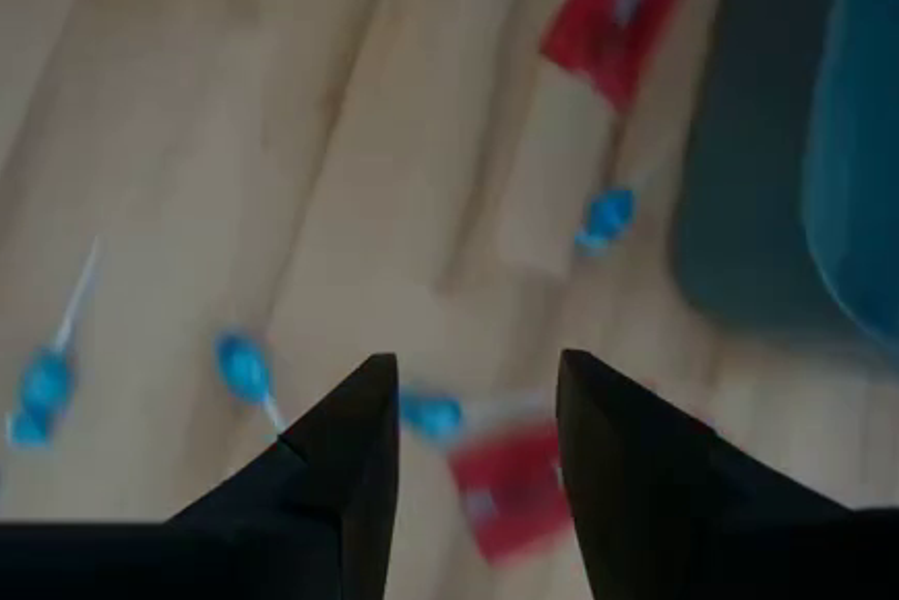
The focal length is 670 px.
Report the distance the red packet at column 610, row 21 lies ahead of the fingertips along the gripper's heading. [centimeters]
Answer: 29.4cm
Gripper needs to face the red packet at column 610, row 21. What's the shift across and up/down (centimeters)?
Answer: right 10.6cm; up 5.1cm
